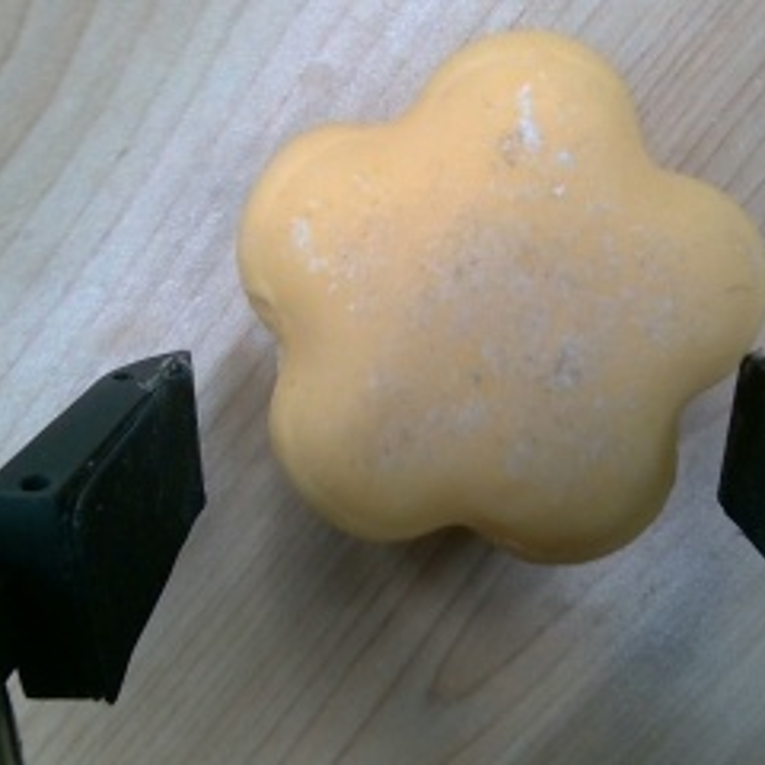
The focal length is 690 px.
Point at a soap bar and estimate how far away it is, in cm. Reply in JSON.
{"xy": [508, 282], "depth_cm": 7.3}
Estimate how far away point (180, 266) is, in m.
0.108
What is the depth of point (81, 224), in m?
0.108
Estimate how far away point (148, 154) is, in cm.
10.6
